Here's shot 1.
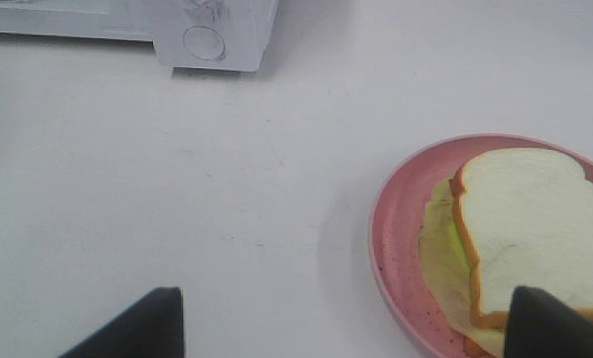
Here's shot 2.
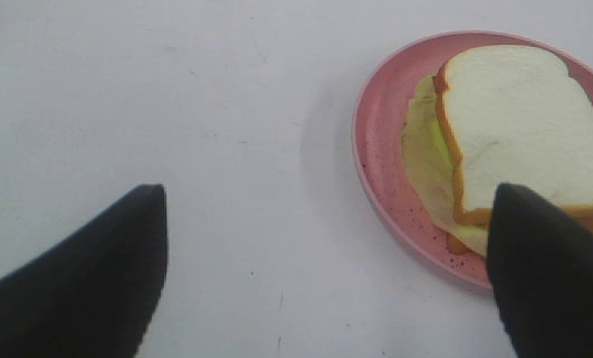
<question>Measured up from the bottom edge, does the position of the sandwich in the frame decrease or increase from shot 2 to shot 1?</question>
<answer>decrease</answer>
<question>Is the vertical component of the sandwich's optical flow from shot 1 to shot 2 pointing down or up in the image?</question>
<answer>up</answer>
